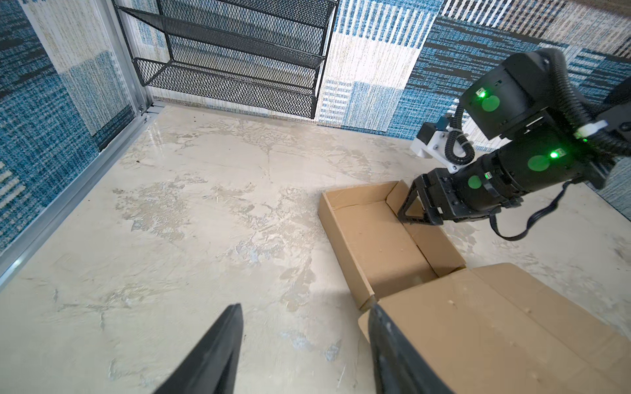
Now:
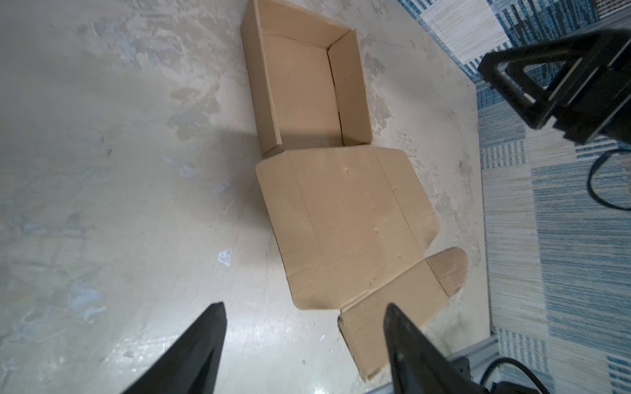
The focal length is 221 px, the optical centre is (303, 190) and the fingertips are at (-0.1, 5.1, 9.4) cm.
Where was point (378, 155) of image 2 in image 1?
[482, 276]
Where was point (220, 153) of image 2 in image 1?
[322, 317]
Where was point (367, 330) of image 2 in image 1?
out of view
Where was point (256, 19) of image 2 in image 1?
[328, 205]
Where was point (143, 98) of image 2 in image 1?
[264, 286]
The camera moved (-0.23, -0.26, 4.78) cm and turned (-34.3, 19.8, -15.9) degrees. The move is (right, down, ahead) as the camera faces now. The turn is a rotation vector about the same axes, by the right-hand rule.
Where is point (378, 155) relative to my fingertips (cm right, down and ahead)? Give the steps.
Match in image 1: (482, 276)
Lens distortion: small, but non-square pixels can throw off triangulation
Estimated depth ≈ 30.3 cm
Right of the camera ≈ 10.4 cm
Down from the camera ≈ -4.5 cm
From the fingertips = (right, down, depth) - fingertips = (10.4, -4.5, 30.3) - (-0.1, 5.1, 9.4) = (10.5, -9.6, 20.9) cm
If I closed now, would that point be between the fingertips? no
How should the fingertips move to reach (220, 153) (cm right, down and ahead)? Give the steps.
Match in image 1: (322, 317)
Lens distortion: small, but non-square pixels can throw off triangulation
Estimated depth ≈ 24.3 cm
Right of the camera ≈ -9.1 cm
Down from the camera ≈ -3.8 cm
From the fingertips = (right, down, depth) - fingertips = (-9.1, -3.8, 24.3) - (-0.1, 5.1, 9.4) = (-9.0, -8.9, 14.9) cm
If I closed now, would that point be between the fingertips? no
